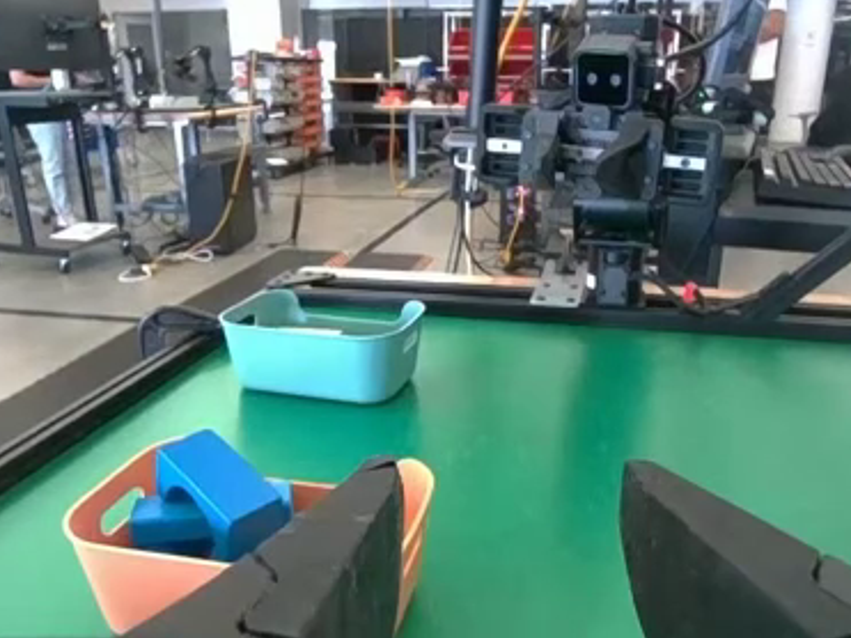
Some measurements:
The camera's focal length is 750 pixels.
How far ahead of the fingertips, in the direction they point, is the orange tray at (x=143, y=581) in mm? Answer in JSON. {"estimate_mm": 164}
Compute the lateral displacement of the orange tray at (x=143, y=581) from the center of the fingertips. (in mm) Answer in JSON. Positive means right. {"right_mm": -139}
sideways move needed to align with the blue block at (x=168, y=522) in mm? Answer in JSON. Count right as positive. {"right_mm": -138}
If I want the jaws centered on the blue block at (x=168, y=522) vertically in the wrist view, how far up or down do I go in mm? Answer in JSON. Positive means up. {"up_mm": -129}
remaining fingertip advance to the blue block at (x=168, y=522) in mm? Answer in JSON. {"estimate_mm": 195}
